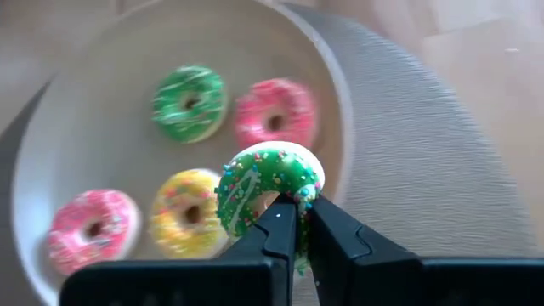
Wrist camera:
### Okay, the green sprinkled donut near column 265, row 184 versus pixel column 318, row 44: which one's closer to the camera?
Options: pixel column 318, row 44 | the green sprinkled donut near column 265, row 184
the green sprinkled donut near column 265, row 184

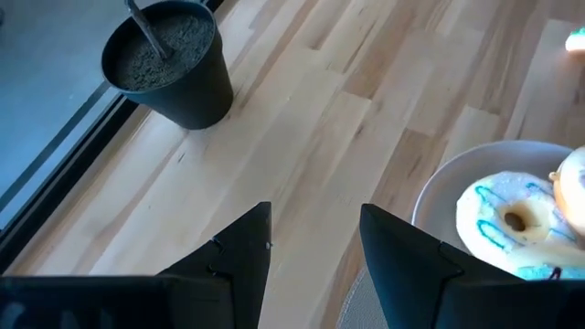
### Okay, pixel column 414, row 169 versus pixel column 312, row 59: which one's closer to the camera?
Options: pixel column 414, row 169 | pixel column 312, row 59
pixel column 414, row 169

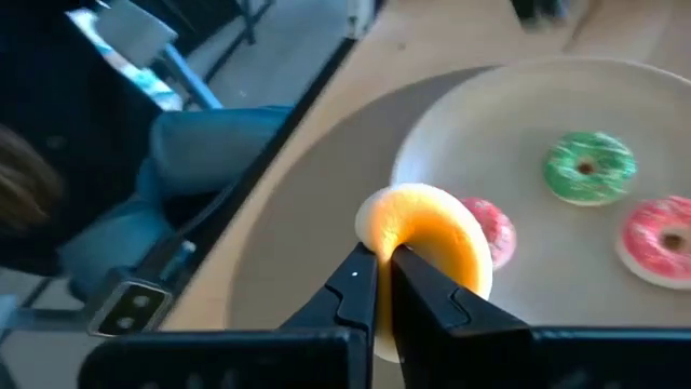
### Okay, pixel column 316, row 270 versus the green mini near column 588, row 165: which one's closer to the camera?
Options: pixel column 316, row 270 | the green mini near column 588, row 165
the green mini near column 588, row 165

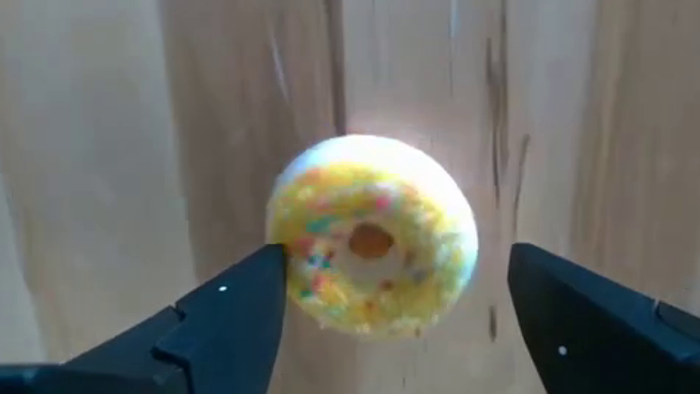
### Okay, pixel column 165, row 331 versus pixel column 309, row 197: which one's closer to the camera?
Options: pixel column 165, row 331 | pixel column 309, row 197
pixel column 165, row 331

